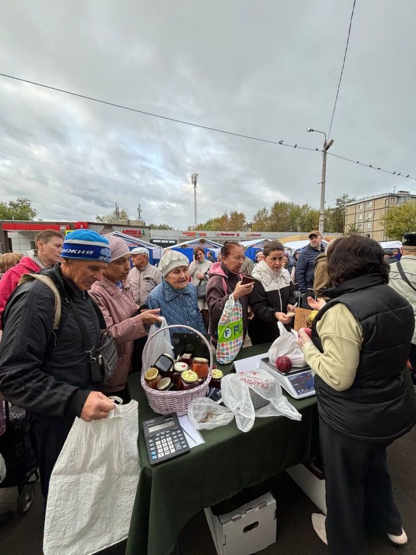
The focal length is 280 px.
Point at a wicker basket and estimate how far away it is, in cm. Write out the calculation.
Location: (175, 397)
Edge pixels: (167, 413), (192, 328)
Size in pixels = √((192 - 167)² + (413 - 328)²) = 89 px
True size ≈ 36.6 cm
Depth = focal length × true size / size in pixels = 280 × 36.6 / 89 = 115.1 cm
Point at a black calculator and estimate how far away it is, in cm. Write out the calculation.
Location: (164, 438)
Edge pixels: (162, 415), (167, 460)
Size in pixels = √((167 - 162)² + (460 - 415)²) = 45 px
True size ≈ 16.8 cm
Depth = focal length × true size / size in pixels = 280 × 16.8 / 45 = 104.5 cm
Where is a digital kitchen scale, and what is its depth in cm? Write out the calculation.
Location: (292, 379)
Edge pixels: (260, 363), (314, 390)
Size in pixels = √((314 - 260)² + (390 - 363)²) = 60 px
True size ≈ 29.7 cm
Depth = focal length × true size / size in pixels = 280 × 29.7 / 60 = 138.6 cm
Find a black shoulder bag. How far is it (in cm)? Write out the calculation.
Location: (99, 351)
Edge pixels: (71, 300), (110, 377)
Size in pixels = √((110 - 71)² + (377 - 300)²) = 86 px
True size ≈ 36.3 cm
Depth = focal length × true size / size in pixels = 280 × 36.3 / 86 = 118.2 cm
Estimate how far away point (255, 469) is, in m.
1.183
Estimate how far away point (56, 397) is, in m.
0.954
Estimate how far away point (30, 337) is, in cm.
97.9
